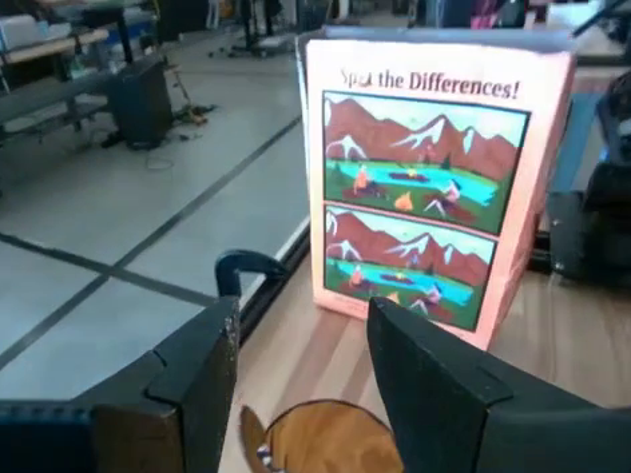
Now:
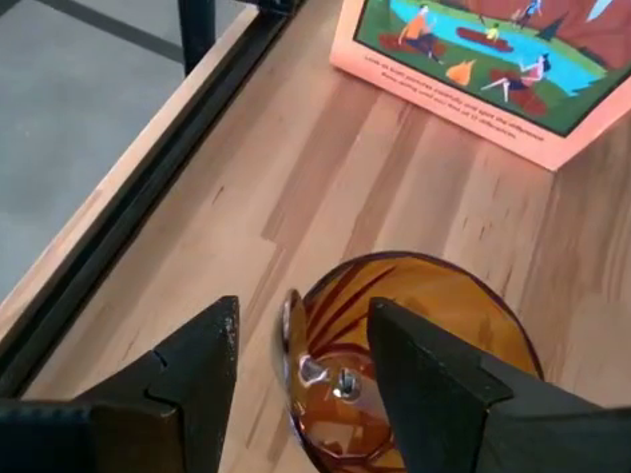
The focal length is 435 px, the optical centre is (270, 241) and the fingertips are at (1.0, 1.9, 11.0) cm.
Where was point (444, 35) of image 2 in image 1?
[374, 279]
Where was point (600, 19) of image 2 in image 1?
[452, 262]
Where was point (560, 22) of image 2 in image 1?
[433, 265]
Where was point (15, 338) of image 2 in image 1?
out of view
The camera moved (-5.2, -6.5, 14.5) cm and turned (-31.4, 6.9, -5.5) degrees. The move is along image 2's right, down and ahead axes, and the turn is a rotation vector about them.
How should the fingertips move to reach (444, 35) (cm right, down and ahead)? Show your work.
Match in image 1: (374, 279)
Lens distortion: small
Corrected for the turn = (374, 279) rotated by (31.4, -6.9, 5.5) degrees = (334, 36)
Shift in x = 334 − 444 = -110 px
Pixels from centre = 334 − 270 = 64 px
Depth = (focal length × move right − pixels from centre × move ahead) ÷ shift = (435 × (-5.2) − 64 × 14.5) ÷ (-110) = (-2262 − 928) ÷ (-110) = -3190 ÷ (-110) = 29.0 cm
Right of the camera ≈ 11.8 cm
Down from the camera ≈ -13.9 cm
Offset = (right, down, depth) − fingertips = (11.8, -13.9, 29.0) − (1.0, 1.9, 11.0) = (10.8, -15.8, 18.0) cm
If I closed now, would that point be between the fingertips? no
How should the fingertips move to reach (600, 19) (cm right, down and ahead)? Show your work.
Match in image 1: (452, 262)
Lens distortion: small
Corrected for the turn = (452, 262) rotated by (31.4, -6.9, 5.5) degrees = (419, 26)
Shift in x = 419 − 600 = -181 px
Pixels from centre = 419 − 270 = 149 px
Depth = (focal length × move right − pixels from centre × move ahead) ÷ shift = (435 × (-5.2) − 149 × 14.5) ÷ (-181) = (-2262 − 2160.5) ÷ (-181) = -4422.5 ÷ (-181) = 24.4 cm
Right of the camera ≈ 18.8 cm
Down from the camera ≈ -12.7 cm
Offset = (right, down, depth) − fingertips = (18.8, -12.7, 24.4) − (1.0, 1.9, 11.0) = (17.8, -14.6, 13.4) cm
If I closed now, would that point be between the fingertips? no
